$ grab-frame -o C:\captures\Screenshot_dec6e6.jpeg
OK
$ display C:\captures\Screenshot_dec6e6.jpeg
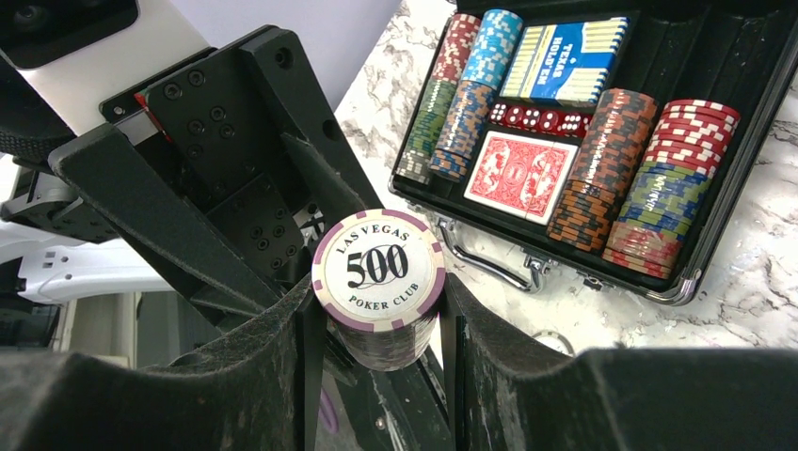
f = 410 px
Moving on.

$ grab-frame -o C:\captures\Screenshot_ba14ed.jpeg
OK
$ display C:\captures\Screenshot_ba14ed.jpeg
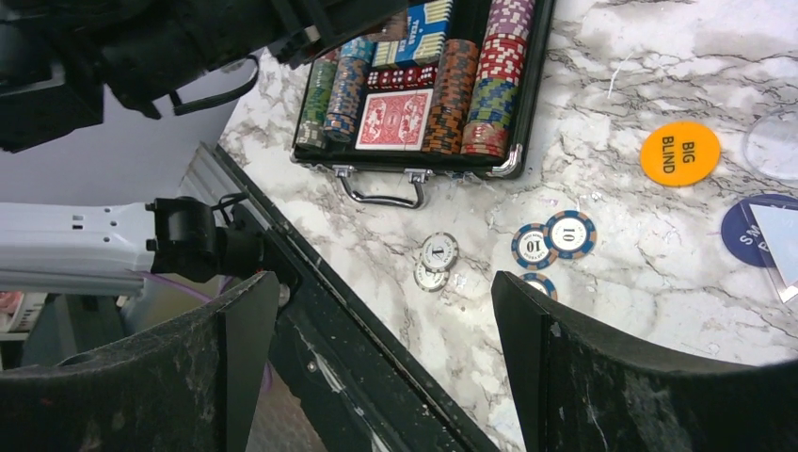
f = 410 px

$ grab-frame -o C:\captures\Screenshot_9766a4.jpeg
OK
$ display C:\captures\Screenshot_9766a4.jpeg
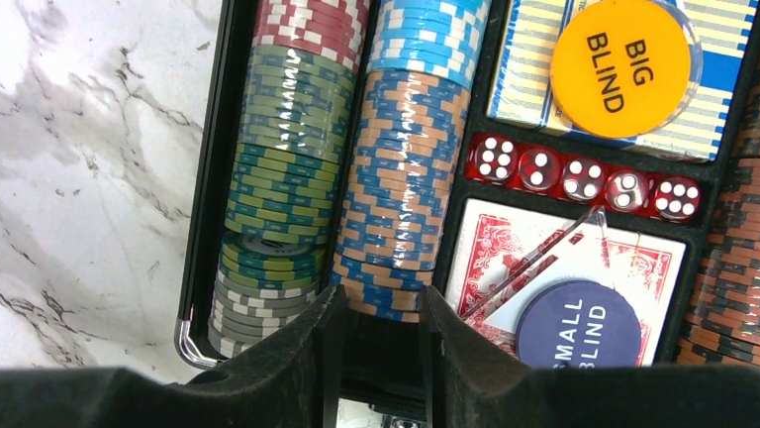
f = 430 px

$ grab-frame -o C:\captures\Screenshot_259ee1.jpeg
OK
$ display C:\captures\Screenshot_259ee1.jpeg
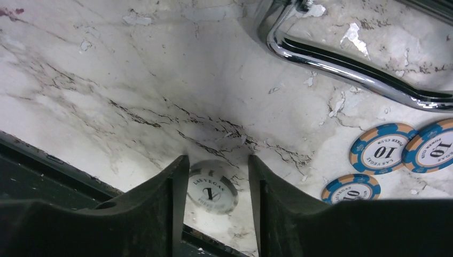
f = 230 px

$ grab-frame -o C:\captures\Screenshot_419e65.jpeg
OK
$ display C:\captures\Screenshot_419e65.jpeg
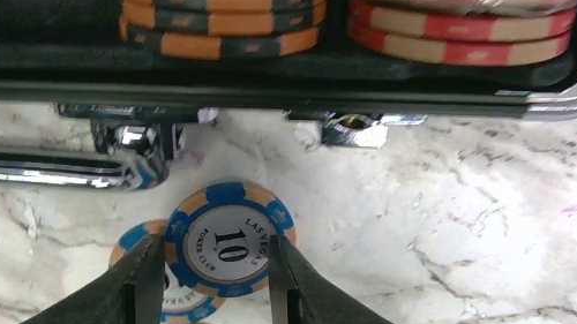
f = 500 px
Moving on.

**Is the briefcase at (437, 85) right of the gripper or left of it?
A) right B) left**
A

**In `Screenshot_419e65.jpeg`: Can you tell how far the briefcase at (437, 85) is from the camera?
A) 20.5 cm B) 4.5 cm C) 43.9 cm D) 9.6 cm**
D

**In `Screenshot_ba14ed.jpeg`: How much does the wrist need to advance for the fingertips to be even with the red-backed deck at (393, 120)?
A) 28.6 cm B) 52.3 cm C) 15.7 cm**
A

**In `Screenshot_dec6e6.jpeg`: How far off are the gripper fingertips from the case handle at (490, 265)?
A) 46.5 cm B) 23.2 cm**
B

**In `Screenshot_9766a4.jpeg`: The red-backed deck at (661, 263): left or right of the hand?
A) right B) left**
A

